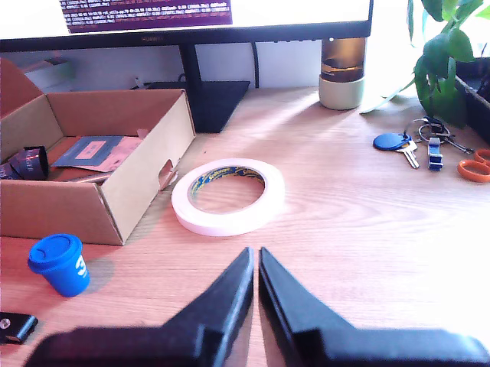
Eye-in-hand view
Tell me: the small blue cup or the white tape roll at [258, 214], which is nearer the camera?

The small blue cup

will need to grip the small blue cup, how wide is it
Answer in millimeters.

48 millimeters

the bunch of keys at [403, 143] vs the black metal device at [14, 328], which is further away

The bunch of keys

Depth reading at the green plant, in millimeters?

419 millimeters

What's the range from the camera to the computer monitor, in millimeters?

490 millimeters

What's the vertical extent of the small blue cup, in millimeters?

42 millimeters

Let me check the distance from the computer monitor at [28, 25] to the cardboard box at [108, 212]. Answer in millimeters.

375 millimeters

